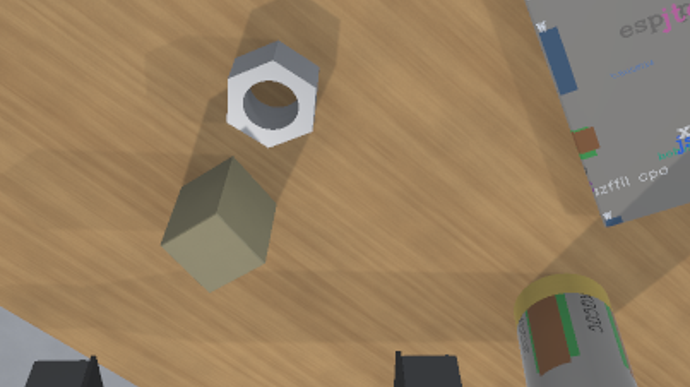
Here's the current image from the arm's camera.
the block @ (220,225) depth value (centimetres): 35.9
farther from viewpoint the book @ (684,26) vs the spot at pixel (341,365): spot at pixel (341,365)
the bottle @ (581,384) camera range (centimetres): 36.9
